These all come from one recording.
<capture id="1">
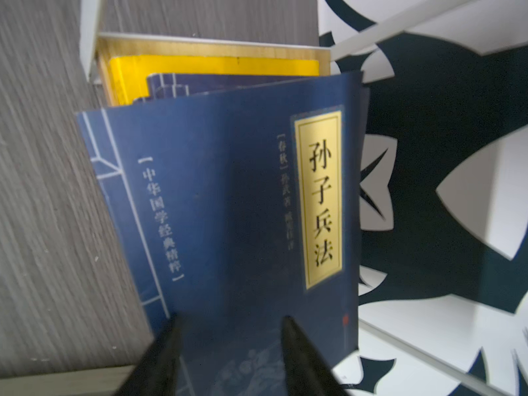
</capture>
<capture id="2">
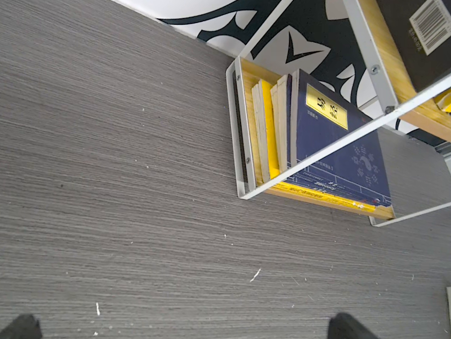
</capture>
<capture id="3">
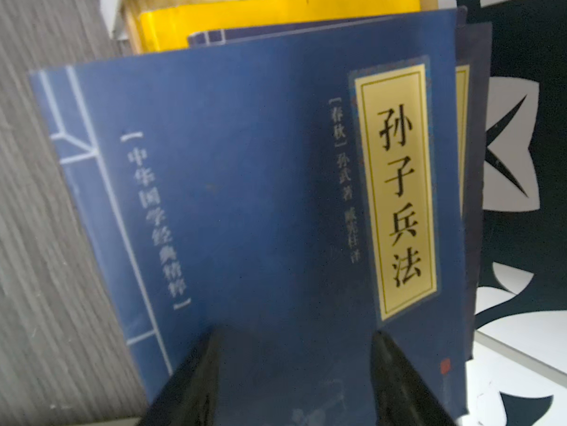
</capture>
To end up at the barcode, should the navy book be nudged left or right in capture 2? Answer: right
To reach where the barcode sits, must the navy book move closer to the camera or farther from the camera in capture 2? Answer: closer
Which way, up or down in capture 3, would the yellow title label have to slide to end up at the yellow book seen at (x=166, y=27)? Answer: up
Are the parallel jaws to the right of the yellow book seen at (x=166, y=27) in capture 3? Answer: yes
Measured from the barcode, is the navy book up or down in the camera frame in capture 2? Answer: down
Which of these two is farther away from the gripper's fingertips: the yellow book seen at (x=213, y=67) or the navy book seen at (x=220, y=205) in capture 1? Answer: the yellow book
